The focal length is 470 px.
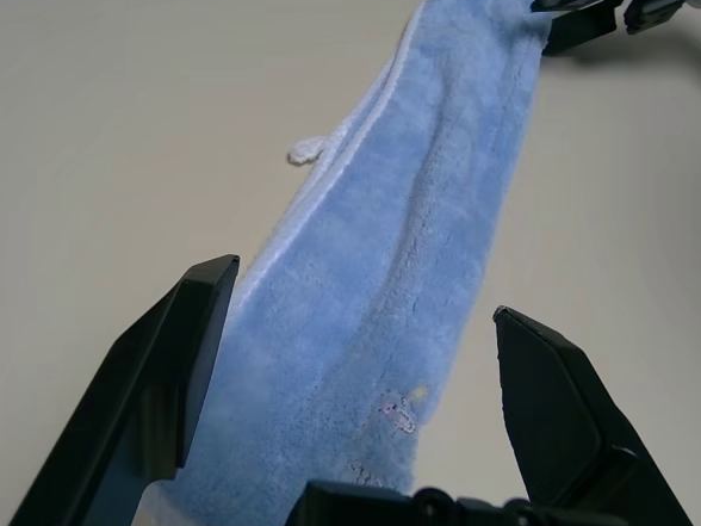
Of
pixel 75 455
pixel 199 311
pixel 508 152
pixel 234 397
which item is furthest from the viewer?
pixel 508 152

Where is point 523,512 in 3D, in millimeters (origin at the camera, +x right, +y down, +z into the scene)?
(24, 34, 64)

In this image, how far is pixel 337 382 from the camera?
195 millimetres

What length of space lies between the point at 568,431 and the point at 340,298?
0.14 meters

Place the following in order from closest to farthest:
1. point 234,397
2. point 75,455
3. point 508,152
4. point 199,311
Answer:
point 75,455
point 199,311
point 234,397
point 508,152

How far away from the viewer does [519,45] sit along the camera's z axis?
35.5 cm

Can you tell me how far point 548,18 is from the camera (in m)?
0.37

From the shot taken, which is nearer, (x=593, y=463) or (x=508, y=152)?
(x=593, y=463)

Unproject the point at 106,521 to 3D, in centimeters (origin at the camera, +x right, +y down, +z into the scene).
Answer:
(-3.4, 3.7, 6.5)

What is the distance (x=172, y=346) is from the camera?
8.5 cm

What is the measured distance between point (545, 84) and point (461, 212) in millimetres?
148

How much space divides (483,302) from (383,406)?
0.08 m

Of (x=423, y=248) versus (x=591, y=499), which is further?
(x=423, y=248)

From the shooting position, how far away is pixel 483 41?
35.3 cm

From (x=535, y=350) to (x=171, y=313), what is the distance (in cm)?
7.9

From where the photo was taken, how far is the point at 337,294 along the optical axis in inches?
8.66

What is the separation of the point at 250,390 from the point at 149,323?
0.357 ft

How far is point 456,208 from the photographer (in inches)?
9.98

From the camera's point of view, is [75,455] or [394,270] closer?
[75,455]

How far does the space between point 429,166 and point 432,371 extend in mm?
123

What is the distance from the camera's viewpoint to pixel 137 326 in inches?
3.46

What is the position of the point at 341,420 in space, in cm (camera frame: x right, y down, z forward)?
(-0.4, 6.2, 18.5)

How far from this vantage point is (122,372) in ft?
0.25
